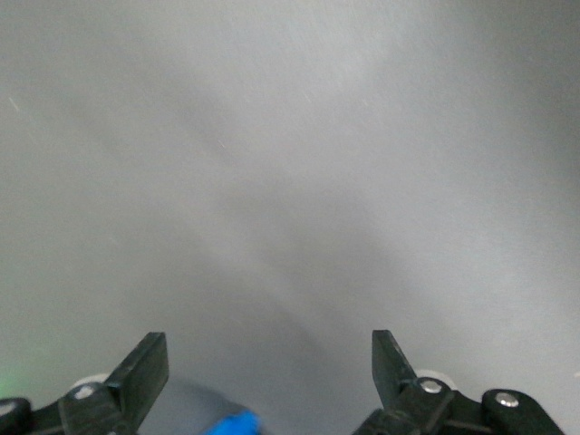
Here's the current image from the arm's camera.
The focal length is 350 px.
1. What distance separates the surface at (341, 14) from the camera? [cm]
The depth is 28.6cm.
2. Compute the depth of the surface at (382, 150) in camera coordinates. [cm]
Approximately 31.2cm.
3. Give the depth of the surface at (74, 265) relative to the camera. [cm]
About 37.6cm.
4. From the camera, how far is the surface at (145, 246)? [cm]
It's about 36.2cm away.
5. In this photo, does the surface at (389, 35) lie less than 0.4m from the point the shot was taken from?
Yep
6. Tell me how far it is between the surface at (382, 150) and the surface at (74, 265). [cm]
Just about 34.0cm.
